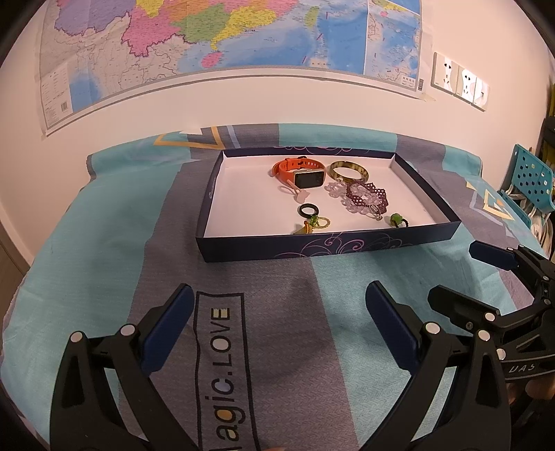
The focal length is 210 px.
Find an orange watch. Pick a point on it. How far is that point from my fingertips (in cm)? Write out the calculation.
Where the fingertips would meet: pixel (279, 279), depth ~ 13.1 cm
Orange watch: pixel (305, 172), depth ~ 26.2 cm
Ahead = object depth - fingertip depth = 26.2 - 13.1 = 13.1 cm
Right of the fingertips ~ 3.3 cm
Down from the fingertips ~ -9.9 cm
Straight-line distance = sqrt(ahead**2 + right**2 + down**2) = sqrt(13.1**2 + 3.3**2 + (-9.9)**2) = 16.7 cm
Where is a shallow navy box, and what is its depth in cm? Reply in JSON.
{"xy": [249, 218], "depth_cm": 23.2}
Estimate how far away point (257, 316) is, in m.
0.152
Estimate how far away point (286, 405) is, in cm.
10.1
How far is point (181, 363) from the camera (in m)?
0.116
